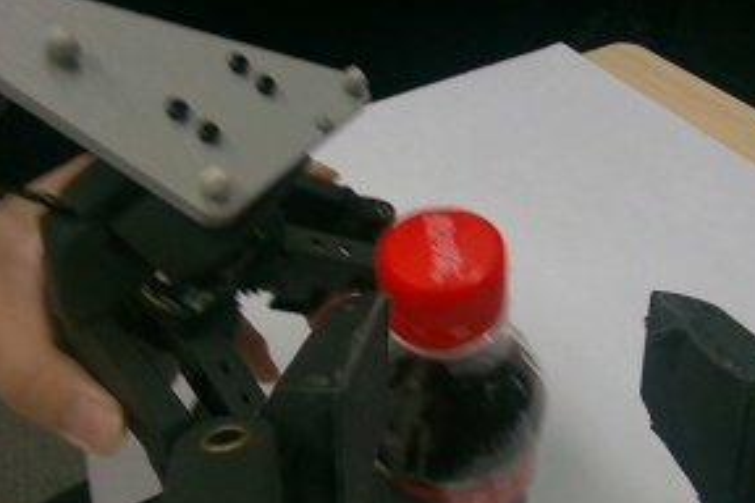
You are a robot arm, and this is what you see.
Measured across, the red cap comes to 0.03 meters.
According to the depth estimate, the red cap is 0.13 meters from the camera.
